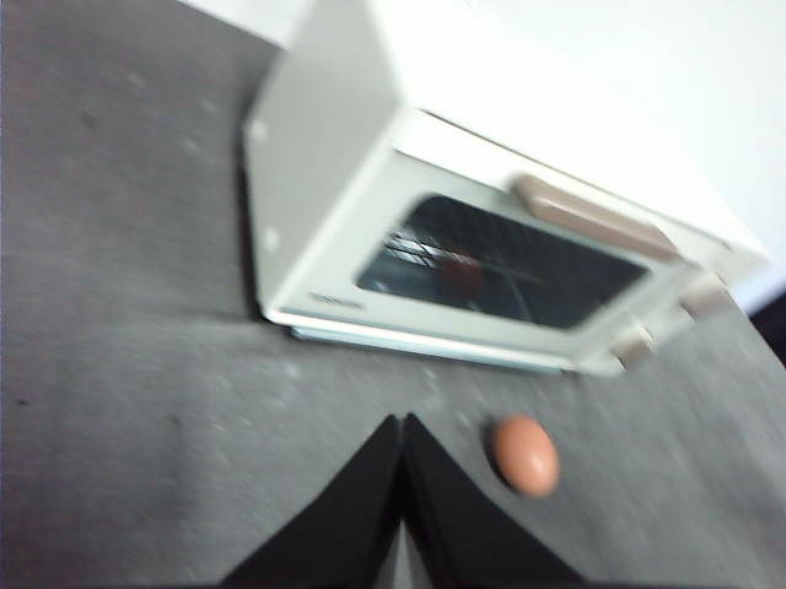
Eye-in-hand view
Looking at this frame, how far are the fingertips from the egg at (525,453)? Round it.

31 centimetres

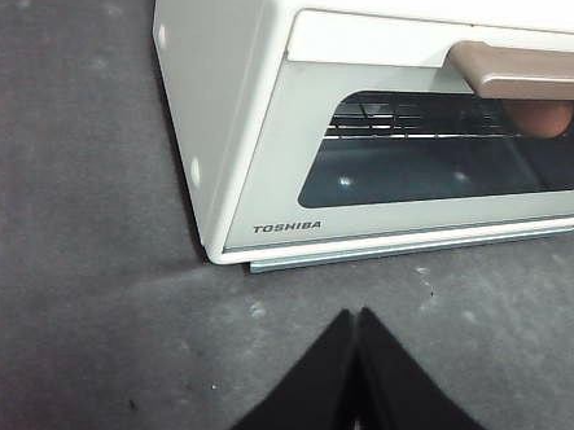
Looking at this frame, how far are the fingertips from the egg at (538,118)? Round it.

23 centimetres

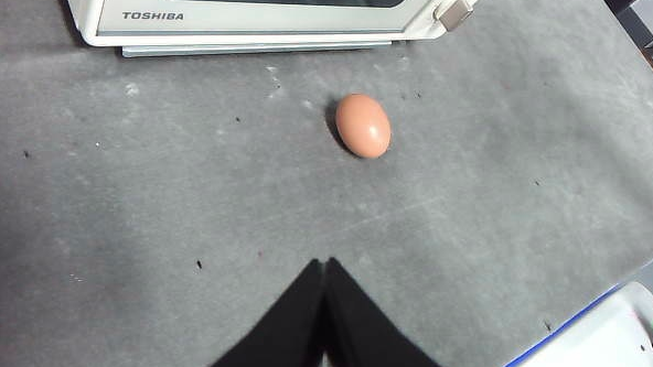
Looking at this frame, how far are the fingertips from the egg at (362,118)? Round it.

31 centimetres

